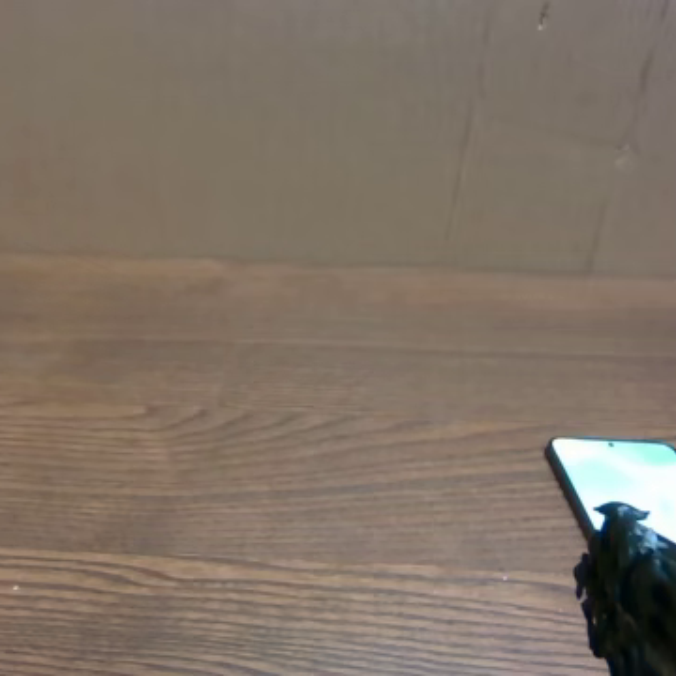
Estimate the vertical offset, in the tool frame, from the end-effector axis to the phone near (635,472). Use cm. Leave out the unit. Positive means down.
15

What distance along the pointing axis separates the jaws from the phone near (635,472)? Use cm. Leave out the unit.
21

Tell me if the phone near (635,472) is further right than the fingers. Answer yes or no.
Yes.

